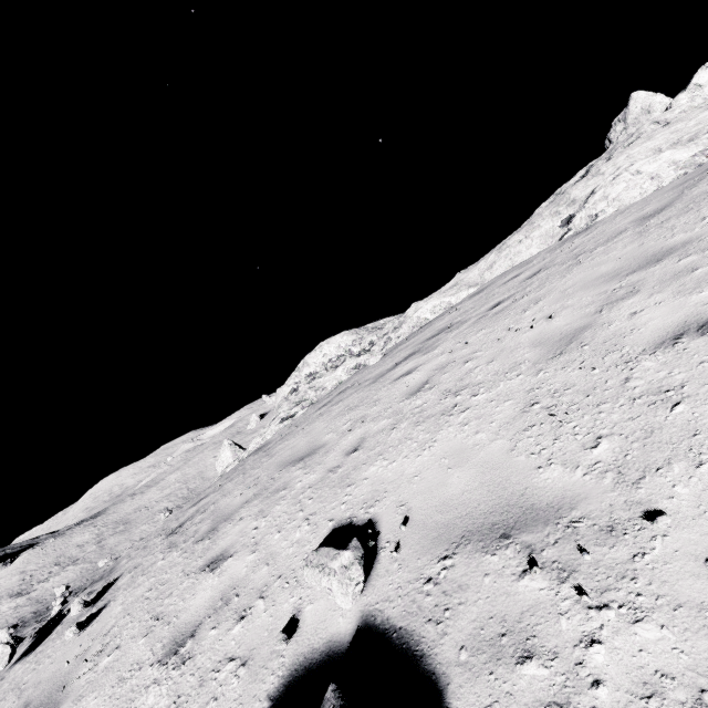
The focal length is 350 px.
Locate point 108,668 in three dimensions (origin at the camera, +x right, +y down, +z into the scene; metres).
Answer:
(-2.80, 3.59, 4.04)

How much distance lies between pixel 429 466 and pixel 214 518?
439cm

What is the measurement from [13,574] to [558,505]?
82777 mm

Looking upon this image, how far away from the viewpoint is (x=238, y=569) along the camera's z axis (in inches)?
165

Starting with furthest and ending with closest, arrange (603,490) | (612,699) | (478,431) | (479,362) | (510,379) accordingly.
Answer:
(479,362), (510,379), (478,431), (603,490), (612,699)

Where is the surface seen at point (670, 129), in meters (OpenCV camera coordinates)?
(8.86, -6.26, 9.90)

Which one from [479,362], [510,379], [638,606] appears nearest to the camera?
[638,606]

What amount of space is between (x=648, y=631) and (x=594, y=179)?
474 inches

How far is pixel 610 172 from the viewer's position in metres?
9.76

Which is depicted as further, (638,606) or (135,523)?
(135,523)

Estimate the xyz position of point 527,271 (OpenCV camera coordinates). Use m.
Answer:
(4.09, -1.95, 8.37)

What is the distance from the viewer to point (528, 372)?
4.09 m

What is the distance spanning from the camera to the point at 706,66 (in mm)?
14570

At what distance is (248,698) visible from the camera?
2.60 meters

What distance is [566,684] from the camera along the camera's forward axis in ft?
5.35

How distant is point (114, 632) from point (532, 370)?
6.34 m

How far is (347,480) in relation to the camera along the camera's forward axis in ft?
14.7

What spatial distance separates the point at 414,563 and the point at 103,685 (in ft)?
12.8

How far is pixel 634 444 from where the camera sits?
2.47 meters

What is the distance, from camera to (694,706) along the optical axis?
136cm

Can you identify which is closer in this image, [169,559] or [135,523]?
[169,559]

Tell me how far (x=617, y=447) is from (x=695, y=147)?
896cm

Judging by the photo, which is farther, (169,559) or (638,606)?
(169,559)
